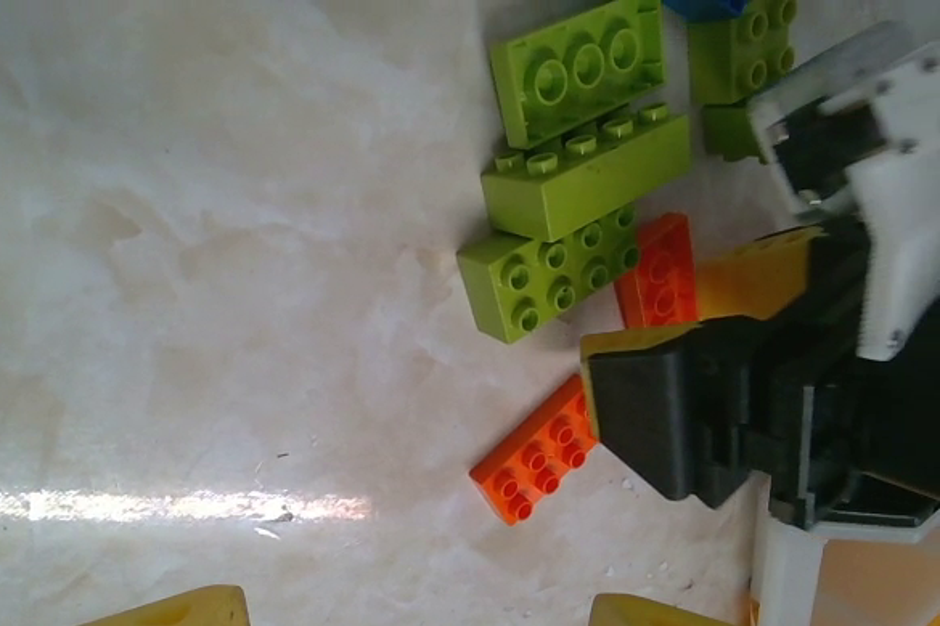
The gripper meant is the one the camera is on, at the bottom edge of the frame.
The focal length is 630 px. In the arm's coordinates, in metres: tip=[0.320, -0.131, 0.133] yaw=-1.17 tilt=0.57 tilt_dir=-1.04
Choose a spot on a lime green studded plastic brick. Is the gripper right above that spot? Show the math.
Lime green studded plastic brick: pixel (566, 73)
Where the gripper would land: (205, 375)
Gap right in the picture ≈ 0.118 m
Gap up in the picture ≈ 0.086 m
Picture right, in the arm's axes = (cos(yaw), sin(yaw)) = (cos(-1.17), sin(-1.17)) = (0.390, -0.921)
Picture up, in the arm's axes = (-sin(yaw), cos(yaw)) = (0.921, 0.390)
Move = gap right × picture right + gap up × picture up = 0.118 × (0.390, -0.921) + 0.086 × (0.921, 0.390) = (0.125, -0.075) m
New position = tip + move = (0.320, -0.131) + (0.125, -0.075) = (0.445, -0.206) m
Length of the move = √(0.125² + (-0.075)²) = 0.146 m
Lined up (within 0.02 m)? 0.146 ≥ 0.02, so no
